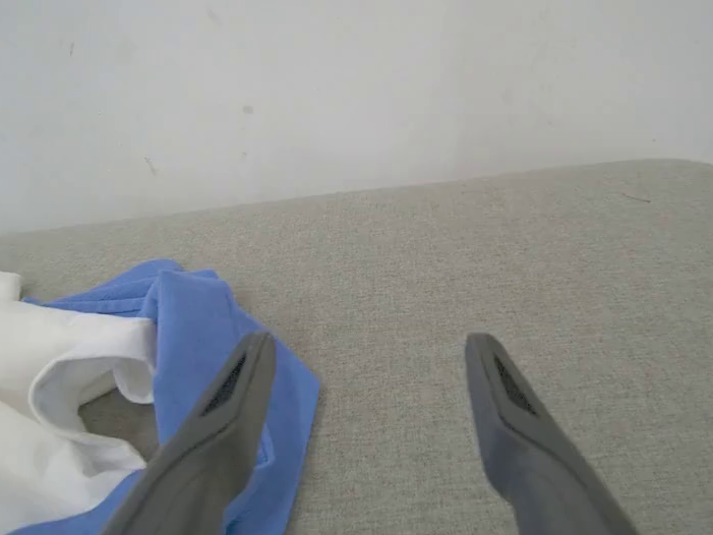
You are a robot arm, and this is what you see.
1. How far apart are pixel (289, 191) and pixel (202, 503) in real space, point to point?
54.3 cm.
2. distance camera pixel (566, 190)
41.2 cm.
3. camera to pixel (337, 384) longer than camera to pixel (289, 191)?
No.
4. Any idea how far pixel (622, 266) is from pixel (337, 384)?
19.9 cm.
